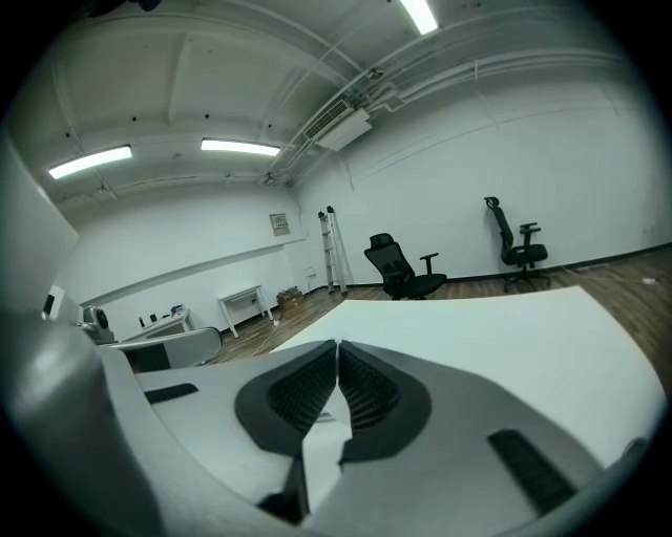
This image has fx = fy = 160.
Let me know the depth of pixel (x=218, y=293).
(A) 1.35 m
(B) 2.60 m
B

depth of pixel (x=247, y=346)
(A) 1.21 m
(B) 1.96 m
B

What depth does the camera see pixel (x=379, y=228) at?
(A) 7.44 m
(B) 4.50 m
(C) 1.64 m
(D) 2.72 m
D

Tell me if pixel (x=266, y=286) is farther away than pixel (x=469, y=166).
(A) No
(B) Yes
B

Distance, pixel (x=218, y=293) to pixel (x=247, y=346)?
(A) 2.80 m
(B) 1.32 m
B

Please compute the straight-line distance between pixel (x=469, y=166) and pixel (x=302, y=287).
(A) 4.00 m
(B) 8.69 m
A

